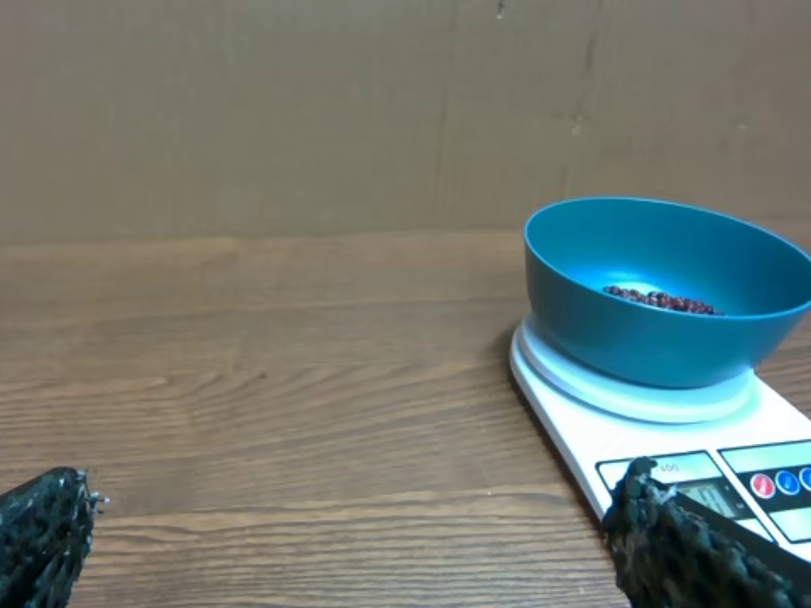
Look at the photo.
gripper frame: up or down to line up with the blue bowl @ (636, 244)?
Down.
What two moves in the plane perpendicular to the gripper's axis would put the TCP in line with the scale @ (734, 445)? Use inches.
8.2 inches right, then 5.1 inches down.
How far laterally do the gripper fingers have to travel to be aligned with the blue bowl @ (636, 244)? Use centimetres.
21.0 centimetres right.
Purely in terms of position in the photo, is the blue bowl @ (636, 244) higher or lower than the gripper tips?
Higher.
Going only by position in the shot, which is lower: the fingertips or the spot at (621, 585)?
The spot at (621, 585).
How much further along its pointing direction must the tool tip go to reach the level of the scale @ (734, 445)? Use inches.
6.5 inches.
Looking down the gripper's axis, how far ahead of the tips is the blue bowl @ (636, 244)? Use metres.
0.322 metres.
